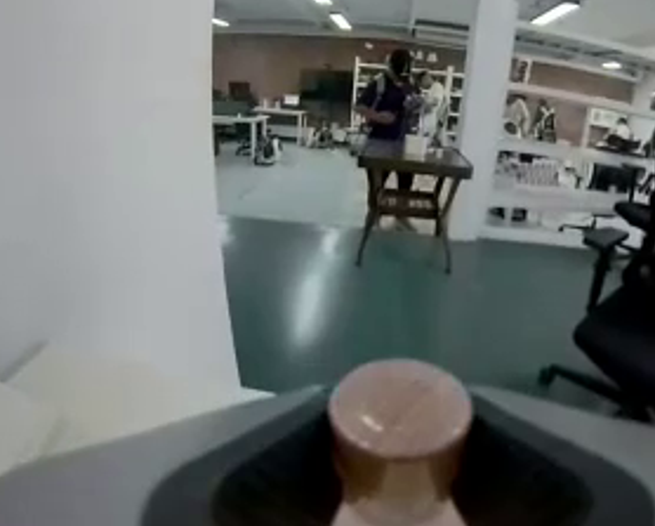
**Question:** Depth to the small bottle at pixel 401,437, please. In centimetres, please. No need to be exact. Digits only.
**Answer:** 8

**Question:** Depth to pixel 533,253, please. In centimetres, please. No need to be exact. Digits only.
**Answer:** 221

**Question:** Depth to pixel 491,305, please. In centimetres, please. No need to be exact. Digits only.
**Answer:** 169

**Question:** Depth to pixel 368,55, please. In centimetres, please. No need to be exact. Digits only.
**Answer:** 399

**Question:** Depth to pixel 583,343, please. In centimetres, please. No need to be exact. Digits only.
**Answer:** 84

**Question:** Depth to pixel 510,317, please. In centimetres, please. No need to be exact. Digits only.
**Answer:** 160

